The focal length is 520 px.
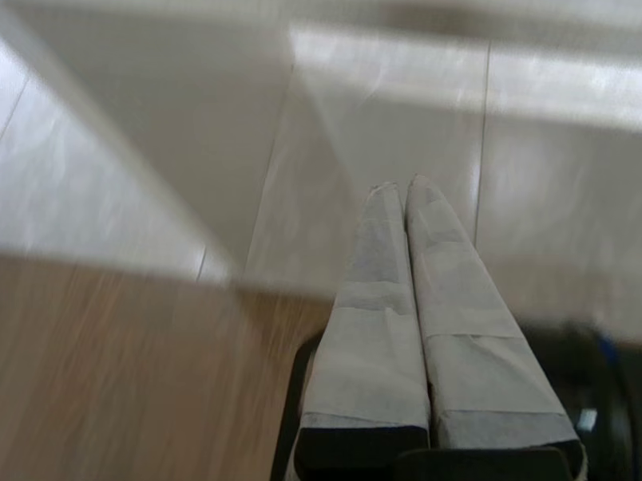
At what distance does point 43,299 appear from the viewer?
1.069 meters

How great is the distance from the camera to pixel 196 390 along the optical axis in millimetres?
980

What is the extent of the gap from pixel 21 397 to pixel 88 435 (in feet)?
0.497

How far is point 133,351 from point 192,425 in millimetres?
181

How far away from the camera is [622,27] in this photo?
0.315 meters

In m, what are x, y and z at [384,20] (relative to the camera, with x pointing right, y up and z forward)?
(0.042, 0.146, 0.341)

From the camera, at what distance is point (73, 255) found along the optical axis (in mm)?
1098

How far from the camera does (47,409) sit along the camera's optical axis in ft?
3.294

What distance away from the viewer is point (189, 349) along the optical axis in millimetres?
1004

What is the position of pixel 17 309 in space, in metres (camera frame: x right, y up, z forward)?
(-0.595, -0.135, 1.064)

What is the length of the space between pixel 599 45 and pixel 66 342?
40.20 inches

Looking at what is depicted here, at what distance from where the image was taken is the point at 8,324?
105.4cm

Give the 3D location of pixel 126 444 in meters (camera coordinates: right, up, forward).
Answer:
(-0.349, -0.368, 0.966)

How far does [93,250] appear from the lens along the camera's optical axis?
42.88 inches

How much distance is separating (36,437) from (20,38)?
82.1 cm

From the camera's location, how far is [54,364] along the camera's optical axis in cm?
102.1

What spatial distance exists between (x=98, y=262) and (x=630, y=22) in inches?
39.98

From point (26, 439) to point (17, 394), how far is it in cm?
8.5
